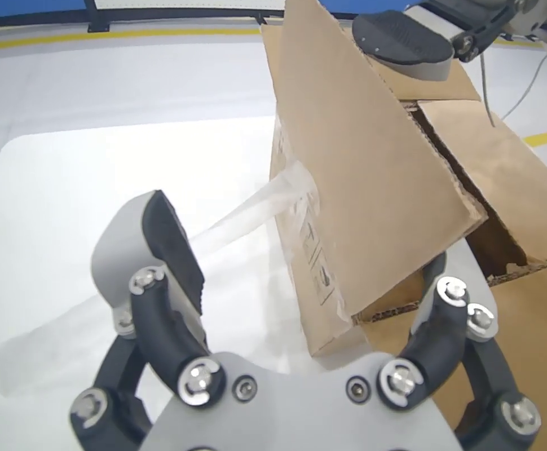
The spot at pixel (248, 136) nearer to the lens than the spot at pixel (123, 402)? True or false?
False.

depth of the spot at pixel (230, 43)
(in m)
1.88

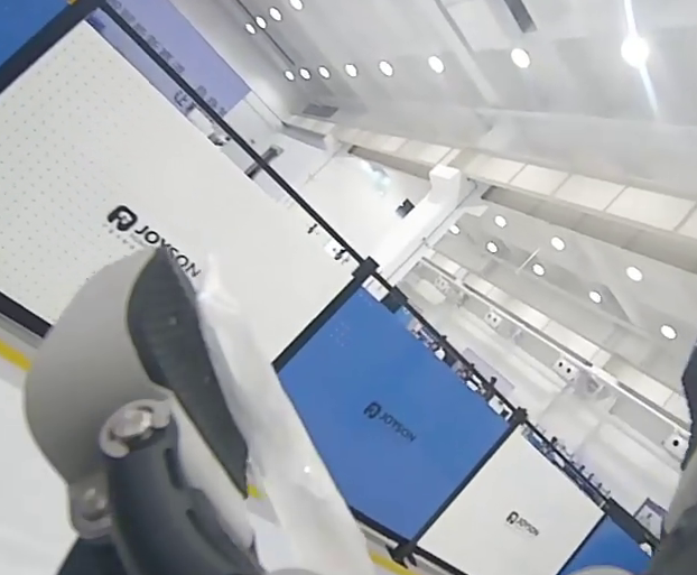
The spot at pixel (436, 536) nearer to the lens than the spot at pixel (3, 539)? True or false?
False.

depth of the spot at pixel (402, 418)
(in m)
2.96

